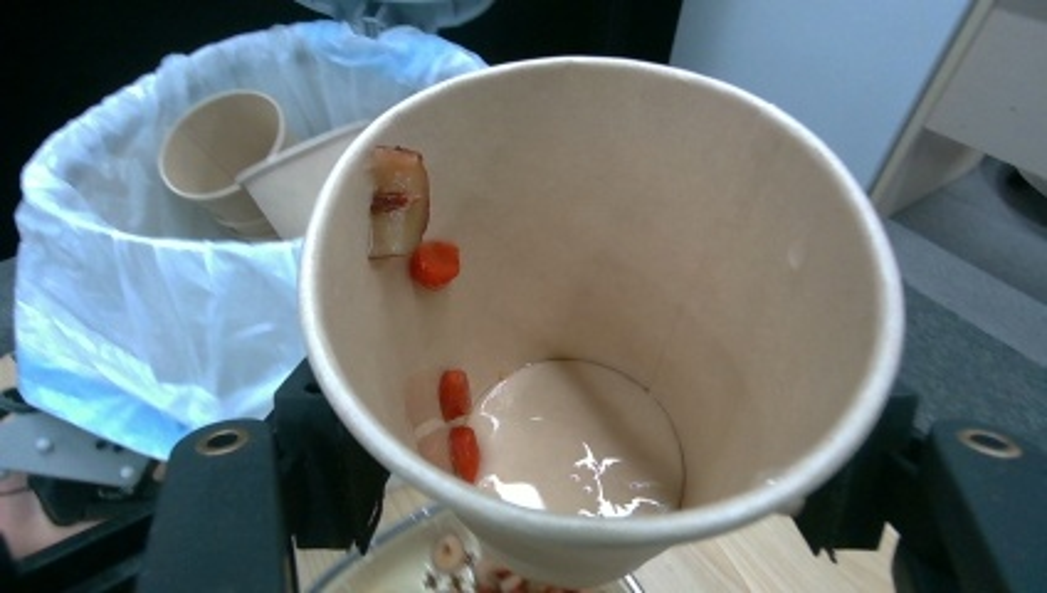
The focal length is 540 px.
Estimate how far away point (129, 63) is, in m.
1.118
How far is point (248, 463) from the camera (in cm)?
6.3
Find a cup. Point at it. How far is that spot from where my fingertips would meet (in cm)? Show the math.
Where the fingertips would meet: at (564, 327), depth ≈ 11.2 cm
Cup: at (598, 307), depth ≈ 15.8 cm
Ahead = object depth − fingertip depth = 15.8 − 11.2 = 4.6 cm
Right of the fingertips ≈ 1.4 cm
Down from the fingertips ≈ -0.3 cm
Total distance = √(ahead² + right² + down²) = √(4.6² + 1.4² + (-0.3)²) = 4.8 cm
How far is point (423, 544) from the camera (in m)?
0.246
